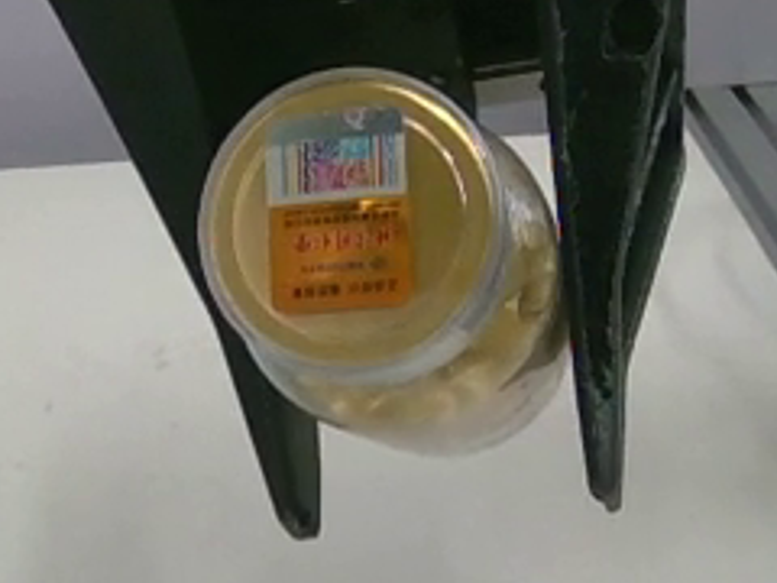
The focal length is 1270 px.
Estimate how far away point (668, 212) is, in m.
0.24
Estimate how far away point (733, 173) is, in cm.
61.0
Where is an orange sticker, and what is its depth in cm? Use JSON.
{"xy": [338, 257], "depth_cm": 16.2}
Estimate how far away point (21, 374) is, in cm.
49.7
